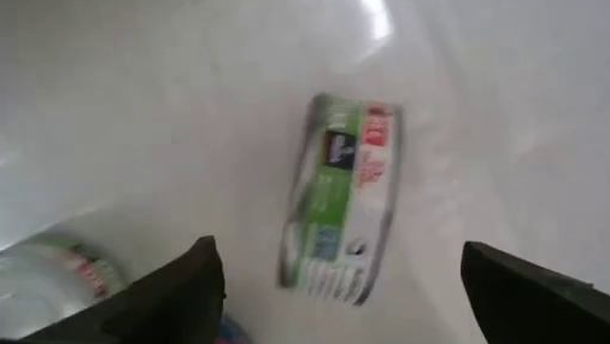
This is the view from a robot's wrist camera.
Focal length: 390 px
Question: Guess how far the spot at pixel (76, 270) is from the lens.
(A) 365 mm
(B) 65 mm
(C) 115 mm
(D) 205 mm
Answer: D

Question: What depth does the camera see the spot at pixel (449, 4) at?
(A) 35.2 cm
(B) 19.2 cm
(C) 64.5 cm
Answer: B

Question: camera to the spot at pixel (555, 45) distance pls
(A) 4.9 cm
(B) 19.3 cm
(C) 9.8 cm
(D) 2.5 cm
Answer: B

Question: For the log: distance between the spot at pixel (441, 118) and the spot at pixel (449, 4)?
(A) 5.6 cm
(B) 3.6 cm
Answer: A

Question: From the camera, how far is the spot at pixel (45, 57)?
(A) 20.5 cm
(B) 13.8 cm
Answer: A

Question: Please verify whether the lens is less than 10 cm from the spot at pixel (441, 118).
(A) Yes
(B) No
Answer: B

